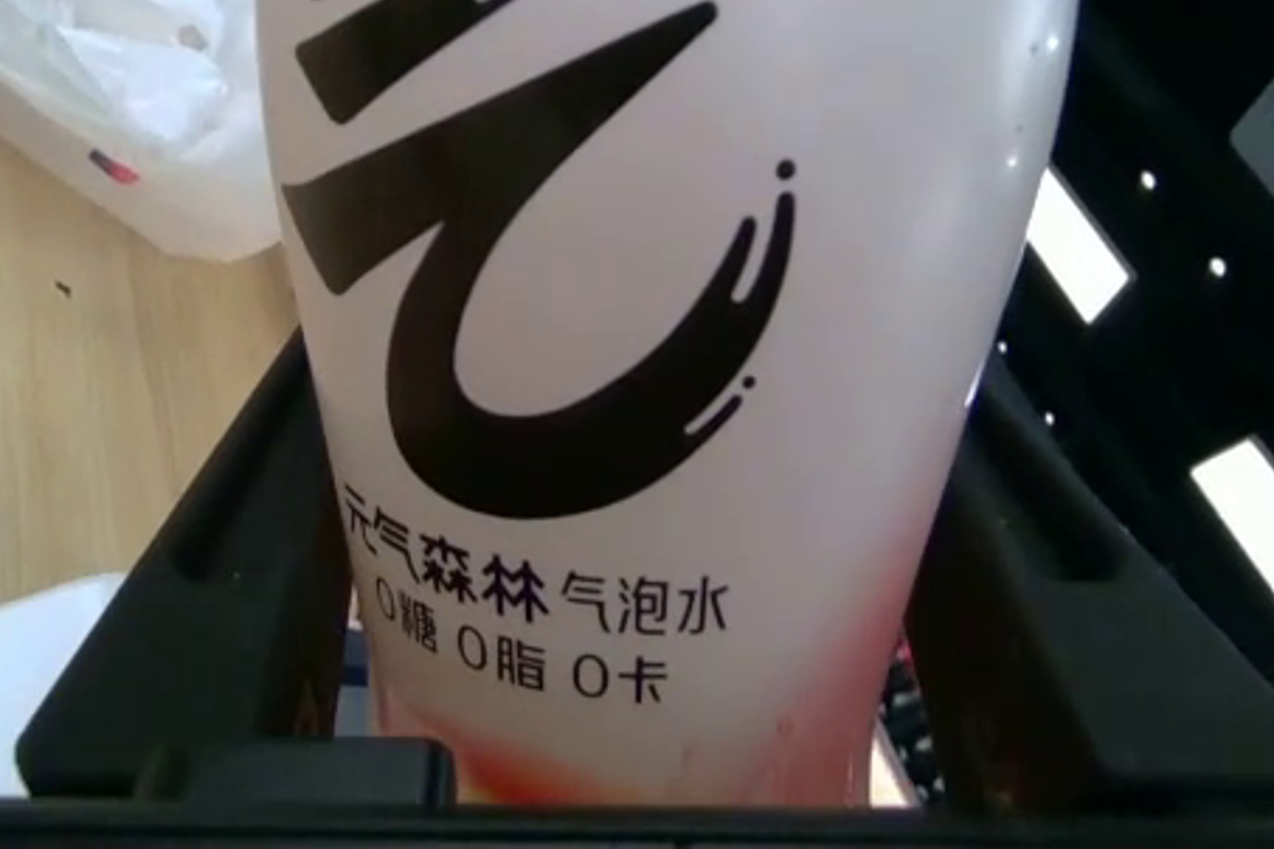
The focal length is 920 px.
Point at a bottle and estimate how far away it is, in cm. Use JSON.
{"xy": [667, 63], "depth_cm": 5.8}
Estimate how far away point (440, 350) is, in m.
0.070
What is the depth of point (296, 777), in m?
0.060
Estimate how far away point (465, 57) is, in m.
0.061
